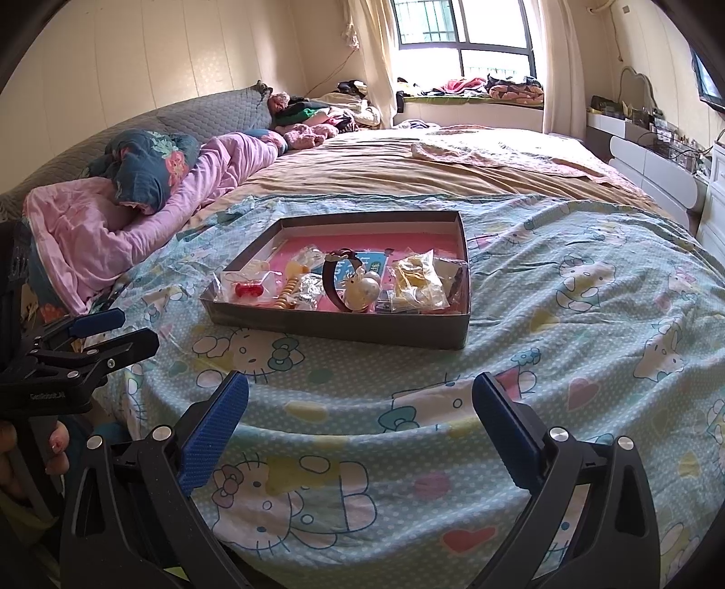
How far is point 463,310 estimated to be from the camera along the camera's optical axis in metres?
0.26

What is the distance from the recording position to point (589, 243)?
0.31 meters

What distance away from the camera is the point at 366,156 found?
982 millimetres

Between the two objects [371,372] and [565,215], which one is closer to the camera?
[371,372]

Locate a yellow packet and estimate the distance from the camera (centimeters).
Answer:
(415,281), 25.4 centimeters

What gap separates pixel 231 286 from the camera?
297 mm

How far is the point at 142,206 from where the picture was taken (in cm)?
53.9

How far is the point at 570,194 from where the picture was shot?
47.4cm

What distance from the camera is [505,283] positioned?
28.8 cm

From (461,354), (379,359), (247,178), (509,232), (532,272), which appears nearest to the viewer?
(461,354)

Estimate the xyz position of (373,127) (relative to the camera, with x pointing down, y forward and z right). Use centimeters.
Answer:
(-154.6, 217.0, 12.5)

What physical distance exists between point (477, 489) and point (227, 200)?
1.01 m

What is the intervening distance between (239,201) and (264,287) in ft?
2.13

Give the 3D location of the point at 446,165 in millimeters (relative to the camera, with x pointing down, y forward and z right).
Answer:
(-374, 691, 242)

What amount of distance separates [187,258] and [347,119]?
1.97 metres

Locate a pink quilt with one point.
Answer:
(113, 227)

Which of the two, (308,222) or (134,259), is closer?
(308,222)

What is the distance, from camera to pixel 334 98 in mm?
2069

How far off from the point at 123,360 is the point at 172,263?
0.50 meters
